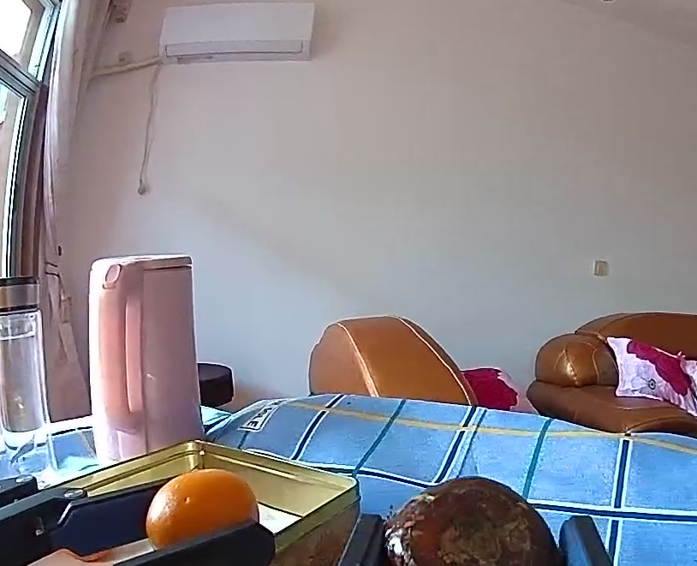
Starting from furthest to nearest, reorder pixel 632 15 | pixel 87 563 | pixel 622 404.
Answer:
1. pixel 632 15
2. pixel 622 404
3. pixel 87 563

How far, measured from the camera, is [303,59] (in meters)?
2.612

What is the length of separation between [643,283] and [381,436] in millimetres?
2867

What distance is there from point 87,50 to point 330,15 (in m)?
1.271

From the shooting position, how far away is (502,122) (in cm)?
272.9

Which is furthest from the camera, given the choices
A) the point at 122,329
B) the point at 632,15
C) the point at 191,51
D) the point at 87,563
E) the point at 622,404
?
the point at 632,15

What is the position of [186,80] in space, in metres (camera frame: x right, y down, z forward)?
(-0.891, -1.082, 2.557)

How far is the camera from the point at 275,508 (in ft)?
1.334

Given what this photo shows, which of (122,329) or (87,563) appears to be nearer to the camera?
(87,563)

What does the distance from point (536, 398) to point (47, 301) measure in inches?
94.46

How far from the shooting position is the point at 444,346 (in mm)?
2692

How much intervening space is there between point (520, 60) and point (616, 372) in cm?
182.8

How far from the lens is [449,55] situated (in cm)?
269.6

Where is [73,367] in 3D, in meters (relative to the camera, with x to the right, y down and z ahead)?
(-1.313, 0.316, 2.217)

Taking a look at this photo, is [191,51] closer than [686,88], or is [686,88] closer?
[191,51]

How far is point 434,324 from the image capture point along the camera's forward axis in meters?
2.687

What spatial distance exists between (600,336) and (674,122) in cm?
161.1

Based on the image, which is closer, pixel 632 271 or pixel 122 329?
pixel 122 329

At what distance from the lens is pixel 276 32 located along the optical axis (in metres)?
2.453

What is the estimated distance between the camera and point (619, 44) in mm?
2801

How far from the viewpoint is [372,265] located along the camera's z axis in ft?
8.742

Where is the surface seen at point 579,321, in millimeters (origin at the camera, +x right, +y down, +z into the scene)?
(1289, 192, 2755)

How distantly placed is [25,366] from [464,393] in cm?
112.4
